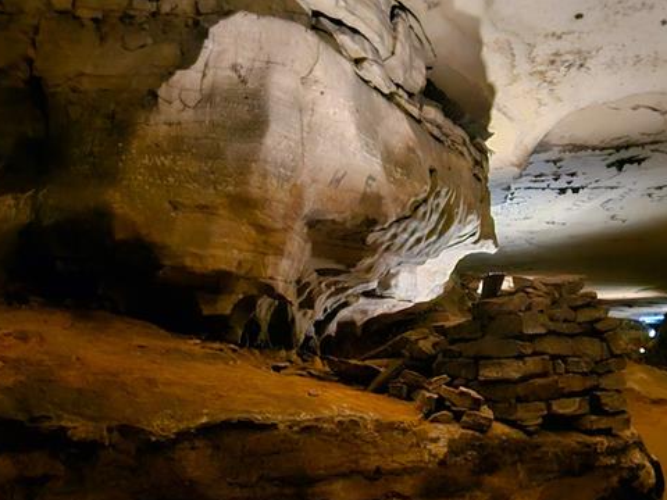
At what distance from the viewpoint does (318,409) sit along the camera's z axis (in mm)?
2777

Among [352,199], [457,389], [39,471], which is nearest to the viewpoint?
[39,471]

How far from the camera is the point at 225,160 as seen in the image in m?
3.67

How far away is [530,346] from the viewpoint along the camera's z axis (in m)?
3.68

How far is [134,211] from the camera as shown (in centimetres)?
348

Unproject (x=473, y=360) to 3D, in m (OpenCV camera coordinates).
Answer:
(1.00, 0.81, 3.73)

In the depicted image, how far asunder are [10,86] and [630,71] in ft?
16.9

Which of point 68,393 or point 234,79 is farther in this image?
point 234,79

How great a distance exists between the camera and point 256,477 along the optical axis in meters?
2.43

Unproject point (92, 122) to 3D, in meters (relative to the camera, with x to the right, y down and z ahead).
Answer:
(-1.56, -0.79, 3.80)

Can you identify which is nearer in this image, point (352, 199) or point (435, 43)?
point (352, 199)

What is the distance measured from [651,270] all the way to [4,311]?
1253 cm

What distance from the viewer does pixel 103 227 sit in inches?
138

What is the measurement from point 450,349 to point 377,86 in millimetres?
2237

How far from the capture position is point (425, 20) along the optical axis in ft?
16.2

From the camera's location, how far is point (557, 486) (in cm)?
319

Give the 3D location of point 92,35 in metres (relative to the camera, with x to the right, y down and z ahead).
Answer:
(-1.60, -1.40, 3.99)

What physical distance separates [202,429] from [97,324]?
1.46 m

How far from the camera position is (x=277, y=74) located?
3885 mm

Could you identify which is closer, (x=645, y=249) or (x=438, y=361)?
(x=438, y=361)

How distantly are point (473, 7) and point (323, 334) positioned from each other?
3.66m

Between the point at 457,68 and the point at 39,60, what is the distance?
11.6 ft

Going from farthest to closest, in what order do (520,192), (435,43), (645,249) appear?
1. (645,249)
2. (520,192)
3. (435,43)
